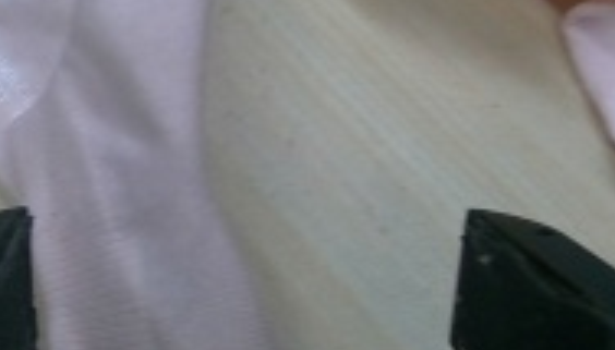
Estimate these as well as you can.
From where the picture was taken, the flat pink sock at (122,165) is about 14.5 centimetres away.
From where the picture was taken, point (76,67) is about 14.9 centimetres away.
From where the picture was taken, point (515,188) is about 16.6 centimetres away.
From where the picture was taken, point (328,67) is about 16.9 centimetres away.
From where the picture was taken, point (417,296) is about 15.3 centimetres away.
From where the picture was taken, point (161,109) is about 14.2 centimetres away.
